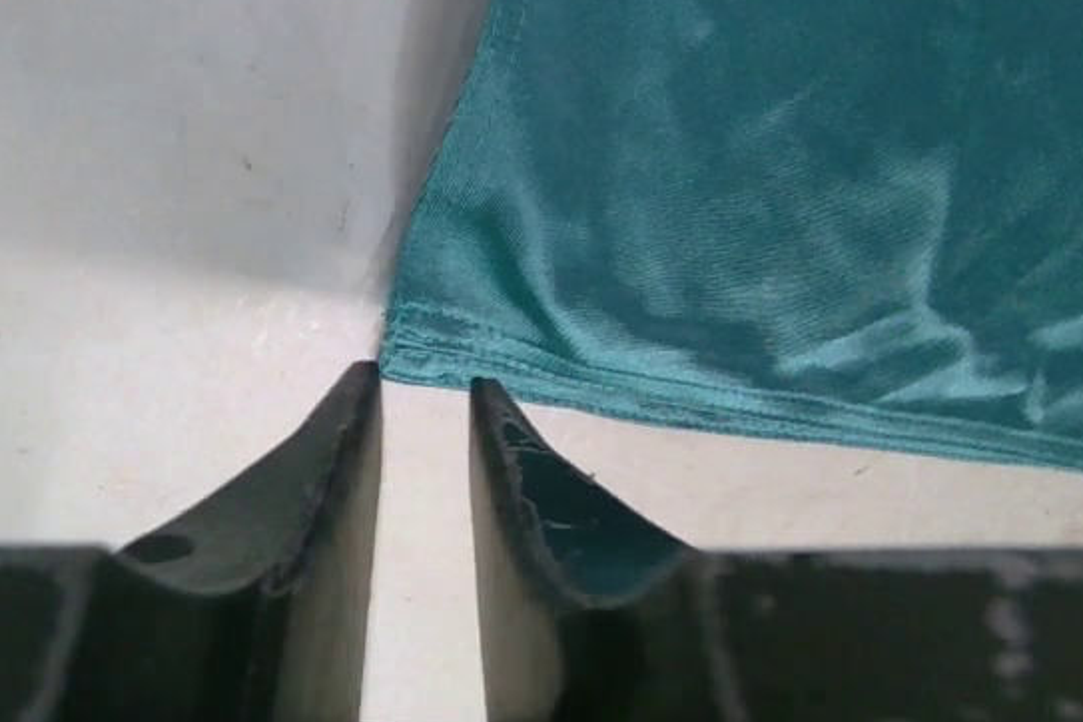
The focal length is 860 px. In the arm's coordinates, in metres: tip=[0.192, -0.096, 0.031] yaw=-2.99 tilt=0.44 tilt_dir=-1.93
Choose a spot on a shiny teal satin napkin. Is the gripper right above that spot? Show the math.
Shiny teal satin napkin: pixel (846, 200)
Going straight down, the gripper lands at: (395, 329)
Gap right in the image ≈ 0.096 m
Gap up in the image ≈ 0.019 m
Image right, in the arm's axes = (cos(yaw), sin(yaw)) = (cos(-2.99), sin(-2.99)) = (-0.989, -0.151)
Image up, in the arm's axes = (-sin(yaw), cos(yaw)) = (0.151, -0.989)
Move = gap right × image right + gap up × image up = 0.096 × (-0.989, -0.151) + 0.019 × (0.151, -0.989) = (-0.092, -0.033) m
Goal = tip + move = (0.192, -0.096) + (-0.092, -0.033) = (0.100, -0.129) m
Length of the move = √((-0.092)² + (-0.033)²) = 0.098 m
Lined up (within 0.02 m)? 0.098 ≥ 0.02, so no
